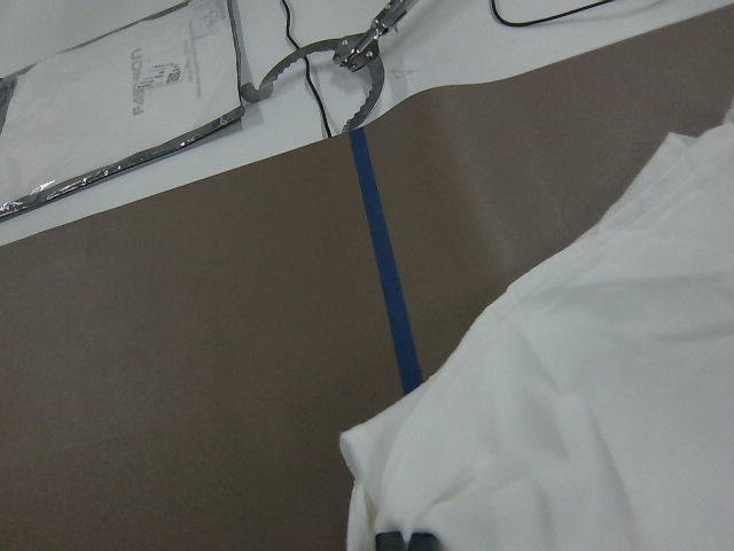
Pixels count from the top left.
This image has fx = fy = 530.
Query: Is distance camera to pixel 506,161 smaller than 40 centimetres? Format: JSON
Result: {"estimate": true}
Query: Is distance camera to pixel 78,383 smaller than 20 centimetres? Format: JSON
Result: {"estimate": false}
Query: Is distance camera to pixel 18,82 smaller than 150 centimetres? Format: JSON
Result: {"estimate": true}
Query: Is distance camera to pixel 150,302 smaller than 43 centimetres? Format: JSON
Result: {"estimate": true}
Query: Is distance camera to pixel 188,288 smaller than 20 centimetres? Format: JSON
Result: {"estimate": false}
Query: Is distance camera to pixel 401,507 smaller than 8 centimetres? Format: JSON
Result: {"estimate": false}
